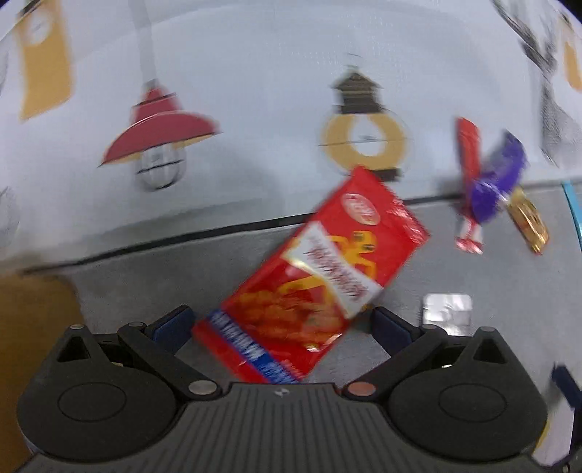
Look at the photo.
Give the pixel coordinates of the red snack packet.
(317, 280)
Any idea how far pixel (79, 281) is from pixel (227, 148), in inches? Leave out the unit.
5.3
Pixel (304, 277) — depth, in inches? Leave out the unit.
5.6
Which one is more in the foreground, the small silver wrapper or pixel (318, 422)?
pixel (318, 422)
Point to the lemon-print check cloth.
Not found.
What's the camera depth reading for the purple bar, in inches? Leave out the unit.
5.5
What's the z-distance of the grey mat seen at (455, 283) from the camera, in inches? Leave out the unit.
5.8
